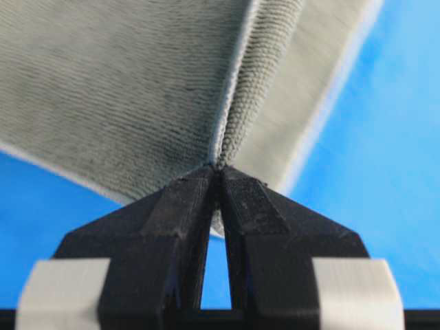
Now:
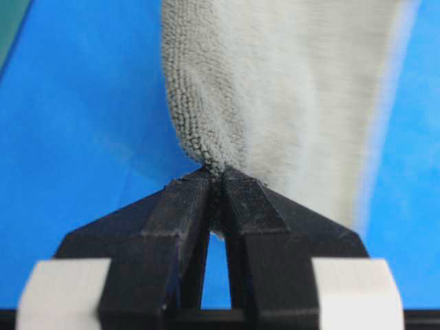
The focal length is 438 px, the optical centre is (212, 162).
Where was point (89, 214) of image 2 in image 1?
out of view
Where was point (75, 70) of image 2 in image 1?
out of view
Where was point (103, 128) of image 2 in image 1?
out of view
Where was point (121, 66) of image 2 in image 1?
out of view
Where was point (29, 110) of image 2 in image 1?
out of view
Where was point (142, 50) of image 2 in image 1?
out of view
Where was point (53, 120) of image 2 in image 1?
out of view
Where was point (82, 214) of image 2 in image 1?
out of view
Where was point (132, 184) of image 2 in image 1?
out of view
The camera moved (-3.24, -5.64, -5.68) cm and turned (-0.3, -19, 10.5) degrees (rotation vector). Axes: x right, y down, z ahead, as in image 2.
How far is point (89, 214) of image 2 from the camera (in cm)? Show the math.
Same point in image 1: out of view, so can't triangulate
Depth ≈ 37.1 cm
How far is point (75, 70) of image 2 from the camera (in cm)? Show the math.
Same point in image 1: out of view, so can't triangulate
Depth ≈ 38.8 cm
